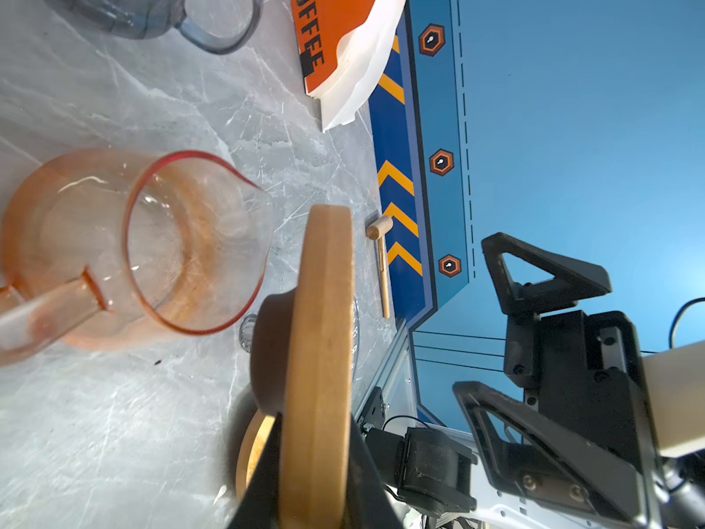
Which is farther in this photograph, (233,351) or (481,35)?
(481,35)

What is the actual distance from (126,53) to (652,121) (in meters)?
0.65

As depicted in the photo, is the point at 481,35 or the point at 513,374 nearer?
the point at 513,374

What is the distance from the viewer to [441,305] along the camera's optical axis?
0.69 meters

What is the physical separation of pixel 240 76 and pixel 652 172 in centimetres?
59.4

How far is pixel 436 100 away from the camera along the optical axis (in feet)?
1.86

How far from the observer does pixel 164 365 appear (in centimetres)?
18.7

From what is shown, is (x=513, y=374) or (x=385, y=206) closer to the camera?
(x=513, y=374)

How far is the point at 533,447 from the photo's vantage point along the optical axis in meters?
0.17

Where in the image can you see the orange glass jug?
(140, 243)

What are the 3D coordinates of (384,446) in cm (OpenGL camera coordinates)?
(4.2, -24.0, -43.3)

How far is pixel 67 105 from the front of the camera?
0.455ft

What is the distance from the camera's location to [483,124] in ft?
1.83

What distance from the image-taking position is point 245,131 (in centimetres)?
25.9

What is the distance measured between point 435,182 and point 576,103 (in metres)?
0.23

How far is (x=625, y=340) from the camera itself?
8.47 inches

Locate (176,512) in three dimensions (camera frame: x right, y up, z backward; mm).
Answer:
(-123, -161, -194)

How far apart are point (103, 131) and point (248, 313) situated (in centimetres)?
16.4
